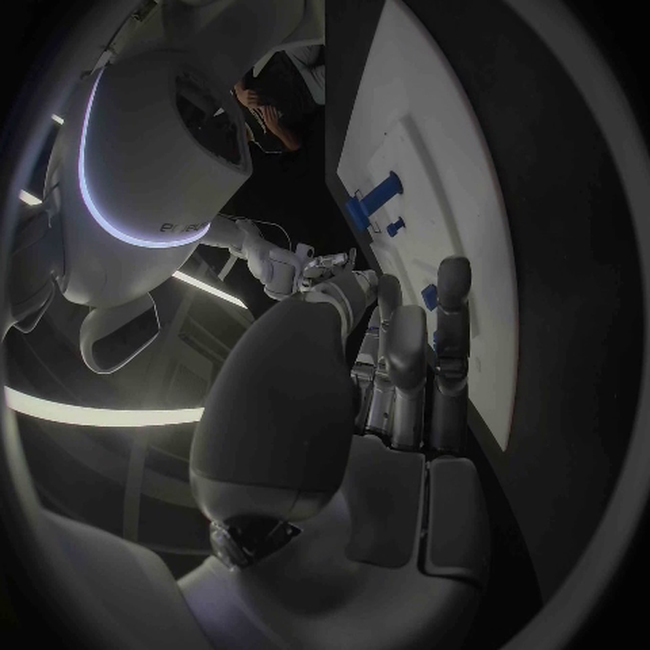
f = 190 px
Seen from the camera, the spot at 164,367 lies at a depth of 176.6 centimeters.
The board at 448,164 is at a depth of 8.2 centimeters.
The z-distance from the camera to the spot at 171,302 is 214.8 centimeters.
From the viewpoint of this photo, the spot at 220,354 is 274.4 centimeters away.
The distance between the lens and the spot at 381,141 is 13.3 centimeters.
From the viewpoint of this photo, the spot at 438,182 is 9.9 centimeters away.
